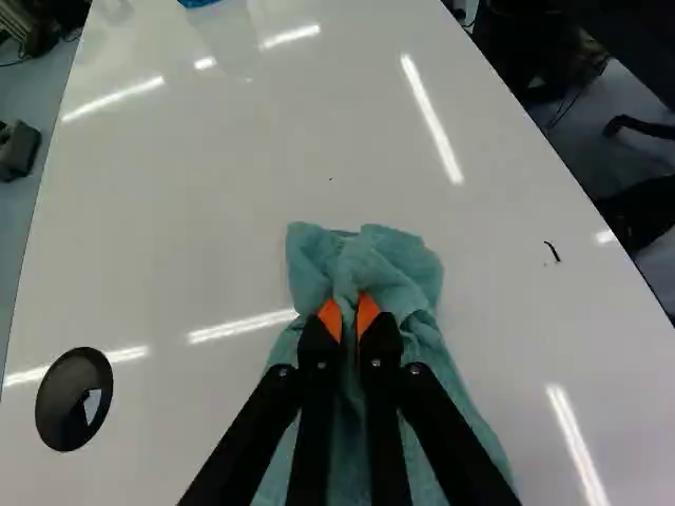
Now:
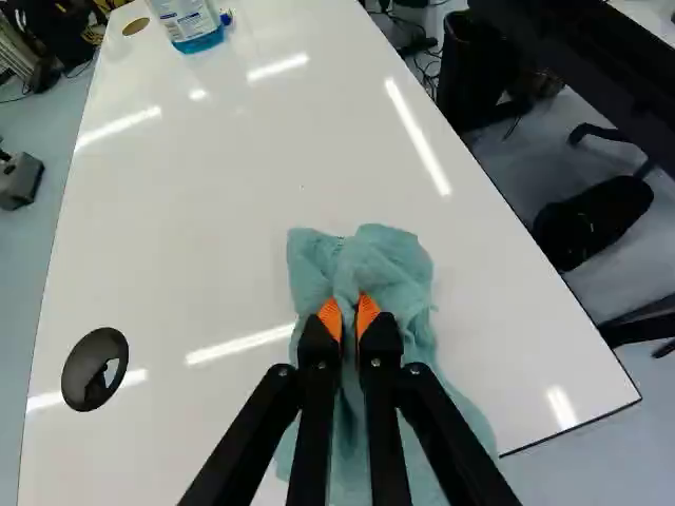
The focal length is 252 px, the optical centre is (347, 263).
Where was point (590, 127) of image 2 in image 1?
[627, 119]
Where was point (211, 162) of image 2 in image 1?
[215, 146]
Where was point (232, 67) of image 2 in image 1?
[242, 30]
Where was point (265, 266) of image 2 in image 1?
[279, 283]
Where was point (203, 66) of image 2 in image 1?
[208, 28]
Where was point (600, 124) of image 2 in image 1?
[640, 117]
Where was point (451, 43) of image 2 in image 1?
[485, 16]
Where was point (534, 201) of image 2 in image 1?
hidden
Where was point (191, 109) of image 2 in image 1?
[193, 80]
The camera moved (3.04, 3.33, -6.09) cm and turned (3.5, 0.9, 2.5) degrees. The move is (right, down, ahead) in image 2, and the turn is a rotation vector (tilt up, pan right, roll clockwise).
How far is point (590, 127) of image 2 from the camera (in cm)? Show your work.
In image 1: (627, 119)
Lens distortion: too large to triangulate
Estimated depth ≈ 113.9 cm
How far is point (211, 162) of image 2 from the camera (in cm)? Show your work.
In image 1: (215, 146)
Lens distortion: small
Corrected for the turn = (215, 146) rotated by (-3.5, -0.9, -2.5) degrees = (209, 169)
Parallax in y = 169 - 162 = 7 px, too small to triangulate
Estimated depth ≈ 37.3 cm
